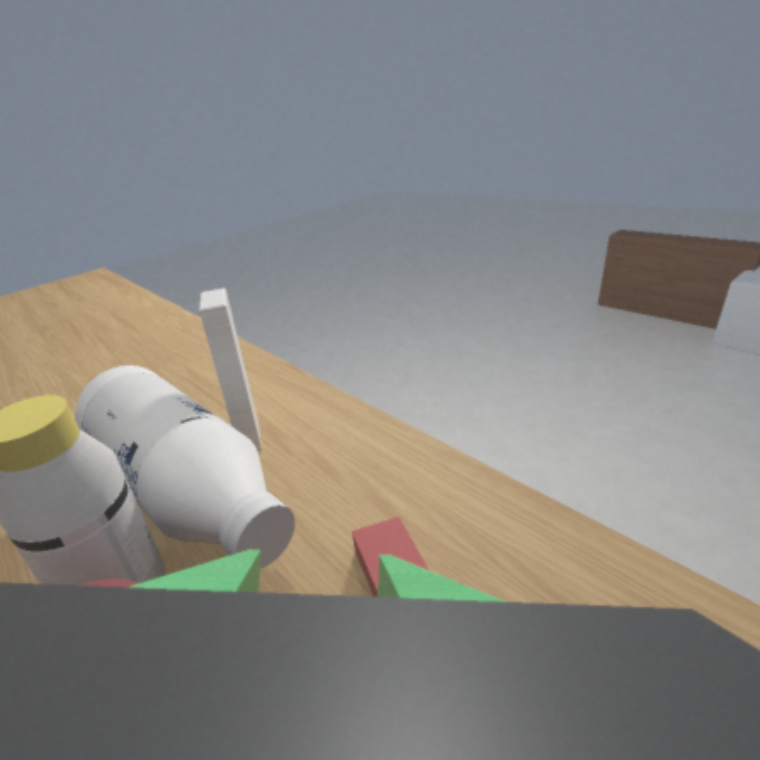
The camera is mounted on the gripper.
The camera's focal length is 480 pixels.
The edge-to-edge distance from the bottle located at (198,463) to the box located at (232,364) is 10 millimeters.
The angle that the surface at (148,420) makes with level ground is 14°.
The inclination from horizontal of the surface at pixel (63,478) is 63°.
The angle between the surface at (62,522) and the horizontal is 89°.
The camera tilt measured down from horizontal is 30°.
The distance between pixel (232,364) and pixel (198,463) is 74 millimeters.
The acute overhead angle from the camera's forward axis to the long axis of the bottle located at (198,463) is 45°.
